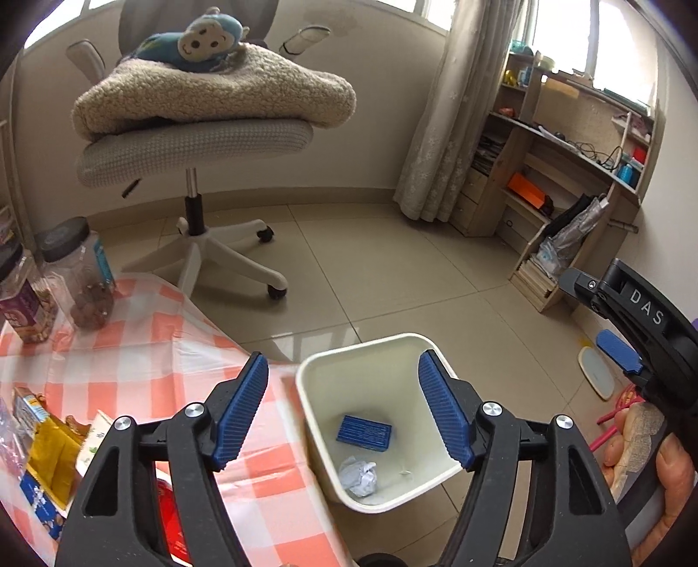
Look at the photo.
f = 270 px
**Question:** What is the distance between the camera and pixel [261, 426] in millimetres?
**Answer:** The distance from the camera to pixel [261, 426] comes out to 270 mm.

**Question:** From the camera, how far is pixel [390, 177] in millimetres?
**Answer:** From where the picture was taken, pixel [390, 177] is about 1383 mm away.

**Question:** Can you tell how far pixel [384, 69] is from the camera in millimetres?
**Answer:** In camera coordinates, pixel [384, 69] has a depth of 937 mm.

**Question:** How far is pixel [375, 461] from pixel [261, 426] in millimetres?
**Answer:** As the crow flies, pixel [375, 461] to pixel [261, 426] is 305 mm.

